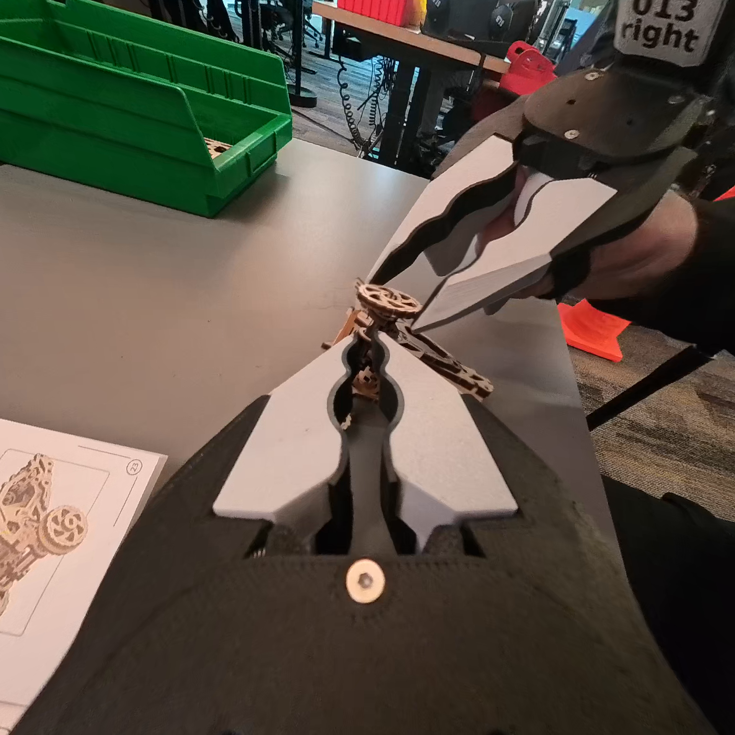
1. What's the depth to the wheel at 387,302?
5.5 in
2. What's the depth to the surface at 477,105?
59.7 in
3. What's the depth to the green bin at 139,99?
9.1 in
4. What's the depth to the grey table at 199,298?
9.4 in
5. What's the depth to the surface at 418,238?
6.1 in
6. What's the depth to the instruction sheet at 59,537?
4.7 in
